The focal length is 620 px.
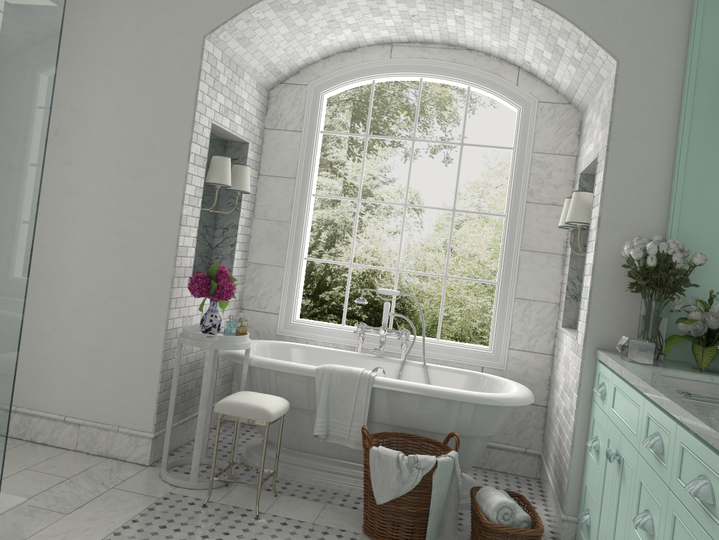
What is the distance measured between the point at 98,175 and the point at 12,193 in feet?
4.87

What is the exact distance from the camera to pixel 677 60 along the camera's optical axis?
342 centimetres

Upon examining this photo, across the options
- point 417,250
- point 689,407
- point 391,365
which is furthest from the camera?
point 417,250

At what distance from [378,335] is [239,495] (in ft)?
5.51

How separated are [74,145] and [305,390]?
2.22 meters

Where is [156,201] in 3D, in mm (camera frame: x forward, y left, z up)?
(3991, 1304, 271)

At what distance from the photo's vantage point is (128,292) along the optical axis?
401 cm

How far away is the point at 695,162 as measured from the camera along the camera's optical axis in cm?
333

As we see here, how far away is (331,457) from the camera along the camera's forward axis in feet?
13.2

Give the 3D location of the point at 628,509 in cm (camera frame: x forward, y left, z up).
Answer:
(245, -106, -105)

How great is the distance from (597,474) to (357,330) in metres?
2.06

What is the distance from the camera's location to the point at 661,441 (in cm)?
216

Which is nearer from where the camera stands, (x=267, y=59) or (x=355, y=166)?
(x=267, y=59)

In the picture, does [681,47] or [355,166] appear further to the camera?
[355,166]

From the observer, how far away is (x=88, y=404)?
13.2 feet

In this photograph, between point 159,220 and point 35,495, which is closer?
point 35,495

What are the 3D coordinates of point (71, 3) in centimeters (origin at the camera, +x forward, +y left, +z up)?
(417, 193, 161)

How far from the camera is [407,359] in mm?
4844

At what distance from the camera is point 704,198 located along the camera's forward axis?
331 centimetres

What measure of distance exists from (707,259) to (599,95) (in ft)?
4.63

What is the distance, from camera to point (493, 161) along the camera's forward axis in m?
9.80

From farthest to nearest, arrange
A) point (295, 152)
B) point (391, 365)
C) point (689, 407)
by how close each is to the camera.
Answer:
point (295, 152), point (391, 365), point (689, 407)

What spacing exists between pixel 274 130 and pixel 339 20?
111cm
